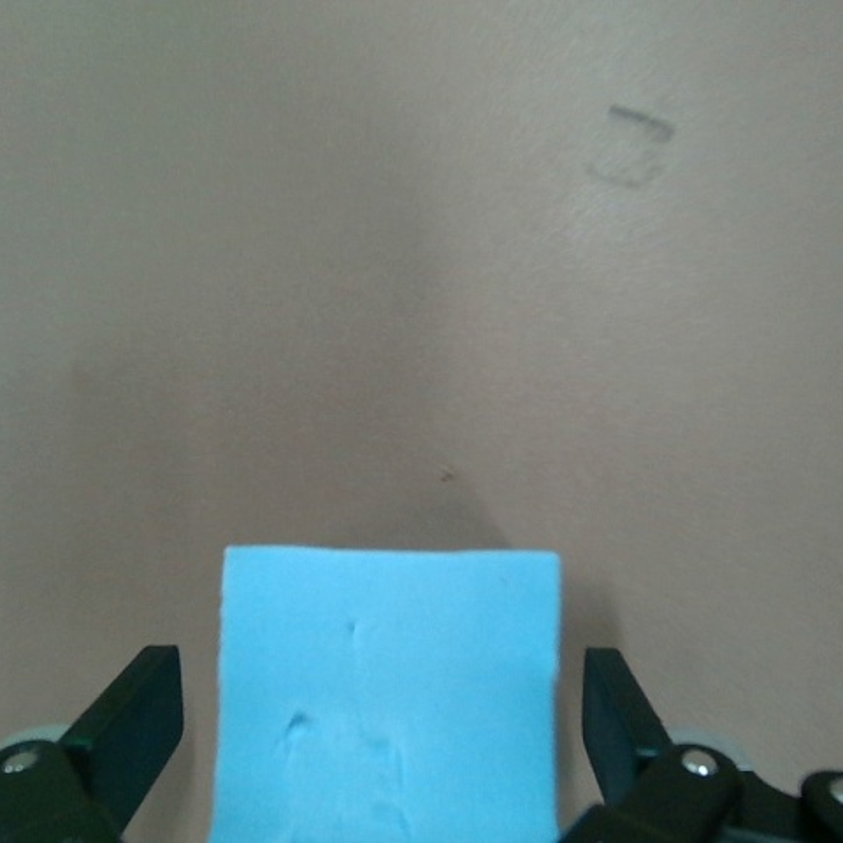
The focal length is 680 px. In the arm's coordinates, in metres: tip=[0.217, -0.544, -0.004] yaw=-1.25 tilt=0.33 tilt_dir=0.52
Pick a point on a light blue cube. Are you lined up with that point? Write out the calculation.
Light blue cube: at (389, 694)
Going straight down, the gripper lands at: (382, 686)
Offset right in the image ≈ 0.005 m
Offset up in the image ≈ 0.003 m
Image right, in the arm's axes = (cos(yaw), sin(yaw)) = (cos(-1.25), sin(-1.25)) = (0.315, -0.949)
Image up, in the arm's axes = (-sin(yaw), cos(yaw)) = (0.949, 0.315)
Move = offset right × image right + offset up × image up = 0.005 × (0.315, -0.949) + 0.003 × (0.949, 0.315) = (0.004, -0.004) m
Goal = tip + move = (0.217, -0.544) + (0.004, -0.004) = (0.221, -0.548) m
Distance to move = √(0.004² + (-0.004)²) = 0.006 m
Lined up (within 0.02 m)? 0.006 < 0.02, so yes
